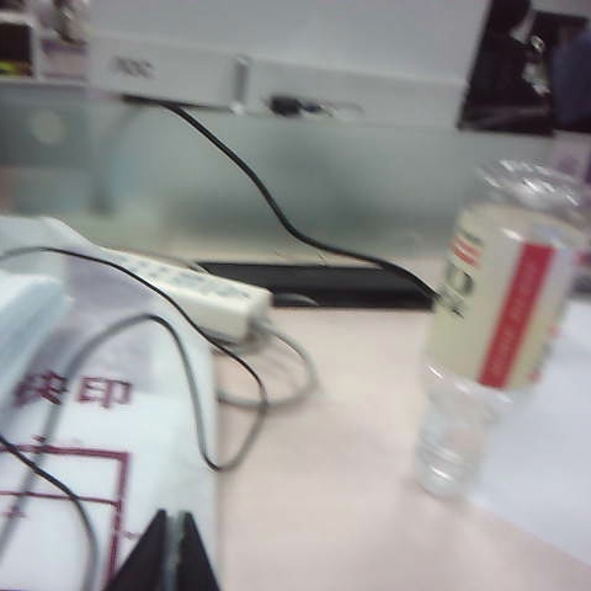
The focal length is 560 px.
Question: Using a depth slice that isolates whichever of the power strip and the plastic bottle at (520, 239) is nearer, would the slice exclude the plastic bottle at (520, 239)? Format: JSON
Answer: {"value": "no"}

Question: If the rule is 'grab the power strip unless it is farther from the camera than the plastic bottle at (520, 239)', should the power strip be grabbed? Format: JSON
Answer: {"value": "no"}

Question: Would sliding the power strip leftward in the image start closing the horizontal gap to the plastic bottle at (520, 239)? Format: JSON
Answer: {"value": "no"}

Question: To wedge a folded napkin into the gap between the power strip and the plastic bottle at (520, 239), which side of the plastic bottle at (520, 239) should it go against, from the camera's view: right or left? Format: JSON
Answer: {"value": "left"}

